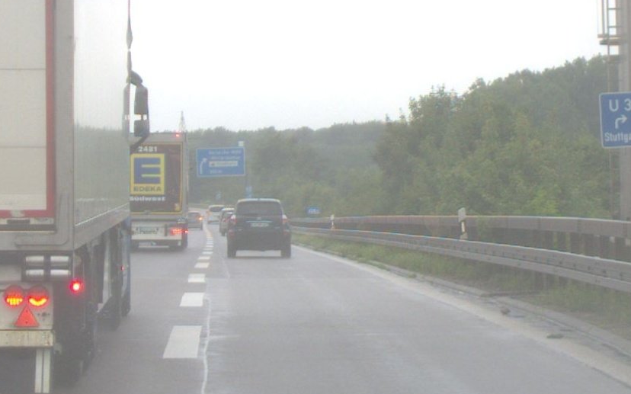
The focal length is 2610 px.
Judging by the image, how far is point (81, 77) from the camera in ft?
50.2

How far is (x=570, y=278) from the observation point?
37374mm

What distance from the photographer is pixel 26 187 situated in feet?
50.2

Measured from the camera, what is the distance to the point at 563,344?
84.0ft

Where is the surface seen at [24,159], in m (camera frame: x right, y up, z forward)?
(-1.71, 0.22, 15.30)

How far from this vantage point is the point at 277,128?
15484 millimetres

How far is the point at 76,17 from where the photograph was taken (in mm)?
15312

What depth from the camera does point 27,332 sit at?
1528 centimetres

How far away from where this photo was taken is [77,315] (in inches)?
697

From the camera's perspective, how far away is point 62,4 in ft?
50.2
